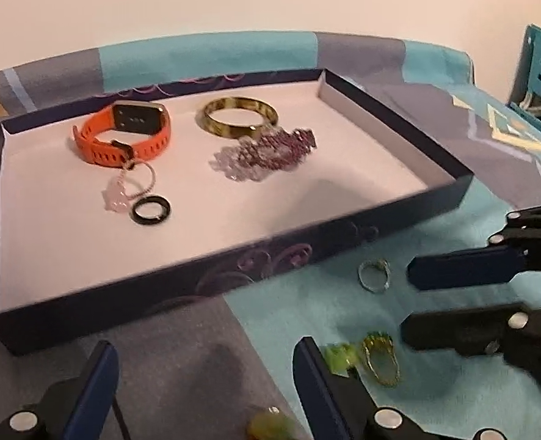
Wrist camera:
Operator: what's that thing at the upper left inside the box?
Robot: It's an orange wristband with a dark face, like a smartwatch or fitness tracker.
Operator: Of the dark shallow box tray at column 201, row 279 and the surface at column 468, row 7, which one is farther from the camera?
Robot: The surface at column 468, row 7.
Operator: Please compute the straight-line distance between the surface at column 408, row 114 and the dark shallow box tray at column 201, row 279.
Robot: Roughly 31.2 cm.
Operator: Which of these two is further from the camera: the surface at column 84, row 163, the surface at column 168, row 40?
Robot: The surface at column 168, row 40.
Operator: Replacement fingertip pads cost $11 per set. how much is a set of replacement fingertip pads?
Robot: $11 per set
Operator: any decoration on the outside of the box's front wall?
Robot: Yes, it has curly pinkish-purple swirls on a dark background.
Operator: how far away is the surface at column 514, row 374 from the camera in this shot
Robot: Roughly 16.0 cm.
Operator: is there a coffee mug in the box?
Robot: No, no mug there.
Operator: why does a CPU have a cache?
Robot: It keeps frequently used data close to the processor so it can be fetched faster than from main memory.
